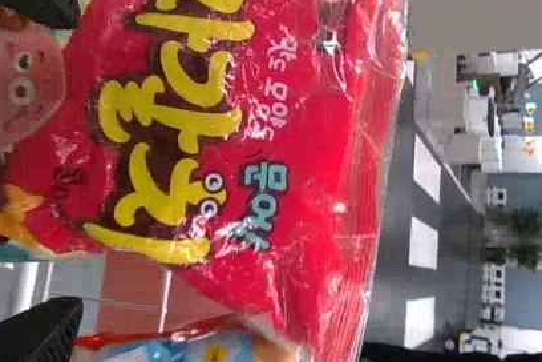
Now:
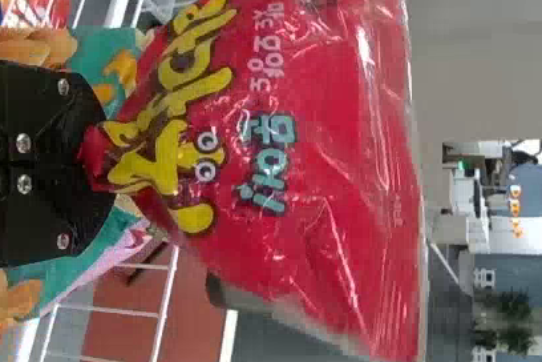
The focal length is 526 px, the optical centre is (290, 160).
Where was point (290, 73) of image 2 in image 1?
moved
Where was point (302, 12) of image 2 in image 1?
moved
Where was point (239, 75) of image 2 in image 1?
moved
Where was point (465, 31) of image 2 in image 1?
out of view
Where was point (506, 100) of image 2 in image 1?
[529, 5]
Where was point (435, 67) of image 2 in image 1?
out of view
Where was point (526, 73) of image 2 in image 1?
out of view
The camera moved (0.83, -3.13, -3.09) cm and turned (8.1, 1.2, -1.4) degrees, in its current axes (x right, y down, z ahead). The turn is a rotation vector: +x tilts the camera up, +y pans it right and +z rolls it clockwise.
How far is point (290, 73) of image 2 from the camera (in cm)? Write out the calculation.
Match in image 1: it moved, so can't triangulate
Depth by eye ≈ 16.1 cm
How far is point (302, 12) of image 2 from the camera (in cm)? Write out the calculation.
Match in image 1: it moved, so can't triangulate
Depth by eye ≈ 17.2 cm
